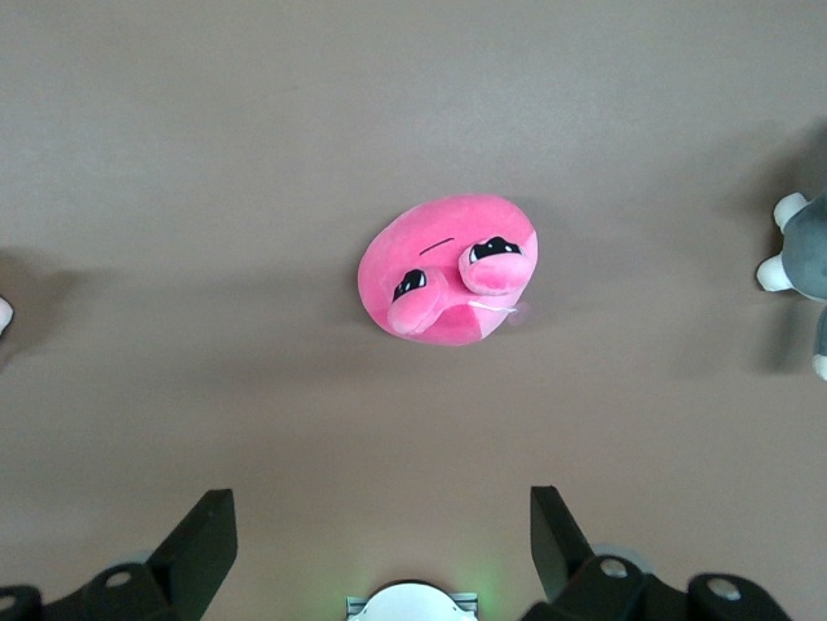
The arm brings its fingertips to the pink toy at (446,272) by translating the gripper 3.9 centimetres to the right, 6.3 centimetres up and 28.2 centimetres forward.
